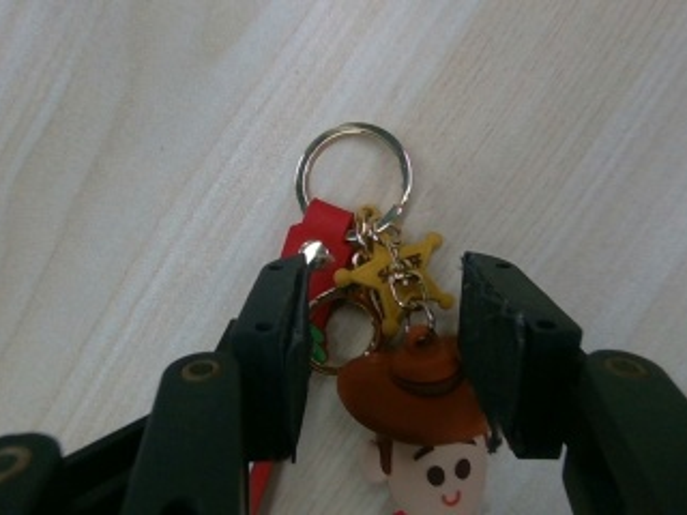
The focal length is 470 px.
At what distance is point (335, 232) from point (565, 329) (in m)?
0.059

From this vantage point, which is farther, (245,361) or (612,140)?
(612,140)

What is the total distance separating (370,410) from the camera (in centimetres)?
10.0

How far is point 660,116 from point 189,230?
12.3 cm

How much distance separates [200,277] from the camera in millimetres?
124

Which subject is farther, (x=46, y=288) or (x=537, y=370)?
(x=46, y=288)

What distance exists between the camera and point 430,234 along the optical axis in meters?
0.114

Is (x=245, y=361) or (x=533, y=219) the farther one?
(x=533, y=219)

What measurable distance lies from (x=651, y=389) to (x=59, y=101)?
14.2cm

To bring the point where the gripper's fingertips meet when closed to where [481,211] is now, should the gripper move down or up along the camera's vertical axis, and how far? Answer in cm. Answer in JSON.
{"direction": "up", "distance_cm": 1.9}

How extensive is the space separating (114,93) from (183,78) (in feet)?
0.061

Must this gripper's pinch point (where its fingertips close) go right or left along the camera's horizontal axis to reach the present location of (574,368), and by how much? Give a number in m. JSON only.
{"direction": "right", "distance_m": 0.023}

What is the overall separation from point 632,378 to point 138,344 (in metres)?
0.114

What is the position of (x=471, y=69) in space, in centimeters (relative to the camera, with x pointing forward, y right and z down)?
(11.5, 3.2, -4.7)

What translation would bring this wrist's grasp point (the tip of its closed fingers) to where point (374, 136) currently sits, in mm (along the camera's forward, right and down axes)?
(5, -3, -38)

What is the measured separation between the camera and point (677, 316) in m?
0.118

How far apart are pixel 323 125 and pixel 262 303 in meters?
0.058

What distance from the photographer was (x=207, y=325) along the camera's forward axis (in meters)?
0.125

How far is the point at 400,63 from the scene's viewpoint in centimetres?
11.6

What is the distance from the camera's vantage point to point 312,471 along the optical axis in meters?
0.127

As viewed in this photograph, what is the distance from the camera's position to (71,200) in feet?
0.405

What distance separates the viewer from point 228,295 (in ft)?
0.406

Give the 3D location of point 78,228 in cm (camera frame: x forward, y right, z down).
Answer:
(12.4, -7.0, -0.8)

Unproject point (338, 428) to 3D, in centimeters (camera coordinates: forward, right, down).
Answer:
(12.6, -0.1, 4.6)

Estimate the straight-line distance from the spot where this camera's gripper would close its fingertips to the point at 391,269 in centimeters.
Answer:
0.6
